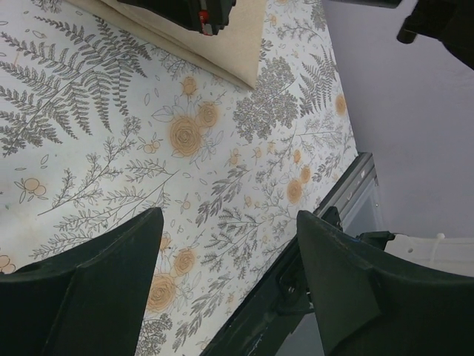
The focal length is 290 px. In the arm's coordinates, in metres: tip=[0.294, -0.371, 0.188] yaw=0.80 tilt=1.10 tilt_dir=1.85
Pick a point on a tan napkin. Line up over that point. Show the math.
Tan napkin: at (227, 55)
Spot straight below the gripper: (104, 200)
Gap right in the picture ≈ 0.132 m
Gap up in the picture ≈ 0.169 m
Picture right, in the arm's axes = (cos(yaw), sin(yaw)) = (cos(0.80), sin(0.80)) = (0.697, 0.717)
Picture up, in the arm's axes = (-sin(yaw), cos(yaw)) = (-0.717, 0.697)
Move = gap right × picture right + gap up × picture up = 0.132 × (0.697, 0.717) + 0.169 × (-0.717, 0.697) = (-0.029, 0.212) m
New position = tip + move = (0.294, -0.371) + (-0.029, 0.212) = (0.265, -0.159) m
Distance to move = √((-0.029)² + 0.212²) = 0.214 m
Lined up before the move (within 0.02 m)? 0.214 ≥ 0.02, so no
